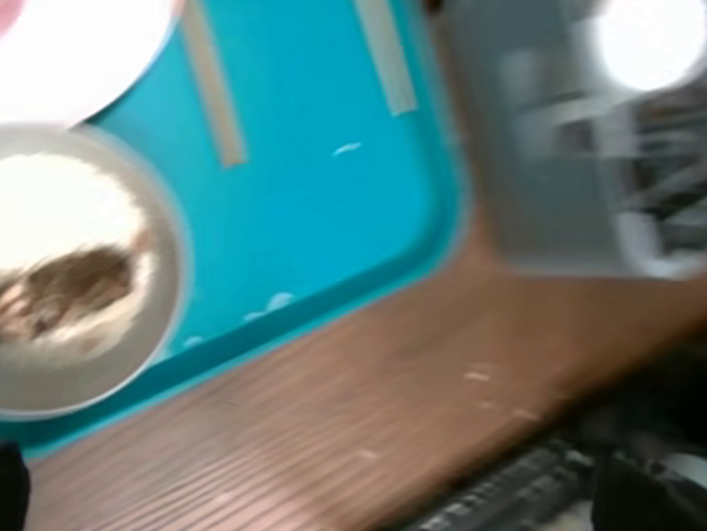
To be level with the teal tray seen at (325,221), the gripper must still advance 9 inches.
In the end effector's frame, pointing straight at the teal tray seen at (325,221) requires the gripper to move down.
